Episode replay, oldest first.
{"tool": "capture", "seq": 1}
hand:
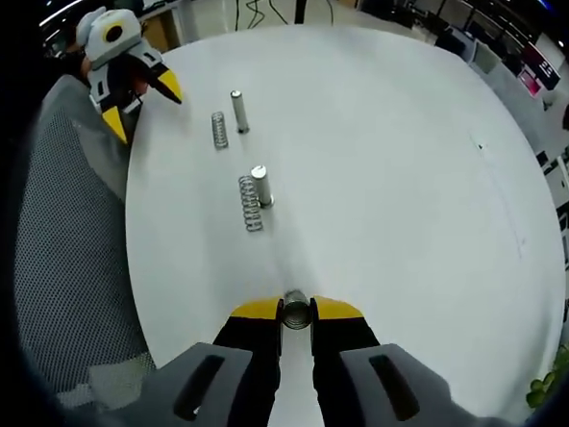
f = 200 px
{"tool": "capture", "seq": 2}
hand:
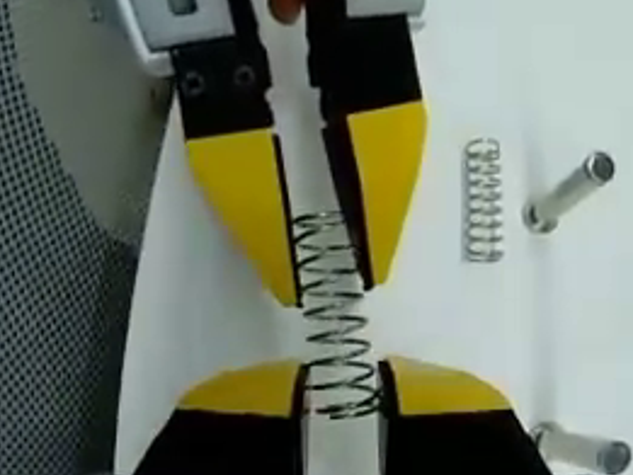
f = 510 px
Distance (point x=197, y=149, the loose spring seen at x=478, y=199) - 13.5 centimetres.
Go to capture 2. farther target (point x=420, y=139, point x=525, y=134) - Point x=525, y=134.
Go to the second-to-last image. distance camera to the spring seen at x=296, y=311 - 10.9 centimetres.
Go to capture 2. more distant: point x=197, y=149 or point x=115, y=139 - Point x=115, y=139.
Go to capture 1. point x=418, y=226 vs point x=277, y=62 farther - Point x=277, y=62.
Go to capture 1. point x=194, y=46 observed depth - 33.3 centimetres.
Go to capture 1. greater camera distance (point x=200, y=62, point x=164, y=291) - Point x=200, y=62.
